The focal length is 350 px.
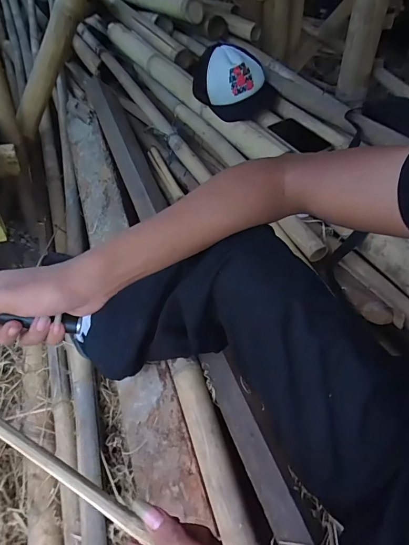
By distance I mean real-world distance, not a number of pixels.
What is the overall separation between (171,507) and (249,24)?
1.268 m

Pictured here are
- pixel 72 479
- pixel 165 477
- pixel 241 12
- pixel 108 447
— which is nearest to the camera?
pixel 72 479

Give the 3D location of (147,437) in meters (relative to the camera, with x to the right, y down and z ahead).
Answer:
(-0.098, 0.285, 0.602)

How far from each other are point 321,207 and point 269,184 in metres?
0.055

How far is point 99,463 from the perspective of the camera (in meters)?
0.589

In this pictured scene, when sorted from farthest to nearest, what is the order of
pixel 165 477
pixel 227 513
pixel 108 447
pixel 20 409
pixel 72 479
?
pixel 20 409 > pixel 108 447 > pixel 165 477 > pixel 227 513 > pixel 72 479

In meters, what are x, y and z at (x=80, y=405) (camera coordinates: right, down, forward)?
(-0.226, 0.243, 0.636)

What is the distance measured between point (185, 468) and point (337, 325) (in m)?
0.364

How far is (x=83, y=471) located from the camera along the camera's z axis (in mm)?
571

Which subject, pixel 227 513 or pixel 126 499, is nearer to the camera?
pixel 227 513

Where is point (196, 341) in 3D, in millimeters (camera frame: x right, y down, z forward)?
(-10, 83, 423)

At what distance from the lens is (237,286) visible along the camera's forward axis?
1.163 ft

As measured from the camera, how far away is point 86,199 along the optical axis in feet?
3.074

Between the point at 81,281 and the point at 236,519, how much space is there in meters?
0.411

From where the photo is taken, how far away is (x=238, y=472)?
1.745 feet

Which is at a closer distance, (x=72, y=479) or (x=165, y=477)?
(x=72, y=479)

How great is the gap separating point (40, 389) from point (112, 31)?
4.261 feet

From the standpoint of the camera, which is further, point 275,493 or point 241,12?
point 241,12

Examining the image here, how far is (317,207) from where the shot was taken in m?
0.325

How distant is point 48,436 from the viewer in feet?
2.489

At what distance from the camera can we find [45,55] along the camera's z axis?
3.185ft

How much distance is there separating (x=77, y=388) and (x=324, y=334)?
1.613ft

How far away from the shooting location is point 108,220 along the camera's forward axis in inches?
33.90
